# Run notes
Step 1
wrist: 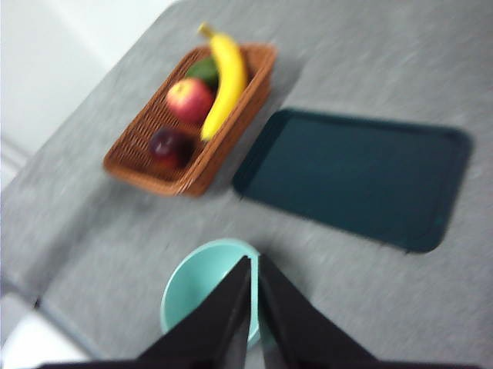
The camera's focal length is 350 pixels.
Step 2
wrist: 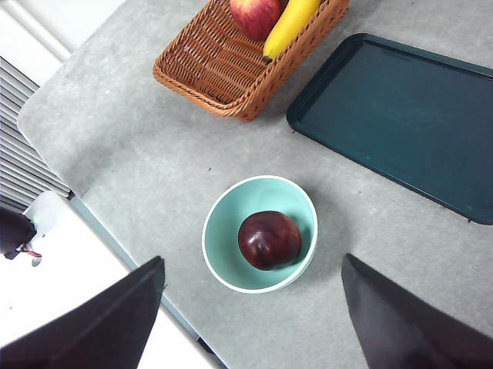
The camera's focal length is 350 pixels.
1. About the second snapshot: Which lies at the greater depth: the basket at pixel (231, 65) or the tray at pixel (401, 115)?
Farther: the basket
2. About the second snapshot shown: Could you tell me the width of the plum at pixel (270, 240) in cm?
Looks like 6.4 centimetres.
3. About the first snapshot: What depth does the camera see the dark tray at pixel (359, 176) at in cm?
About 42.0 centimetres from the camera.
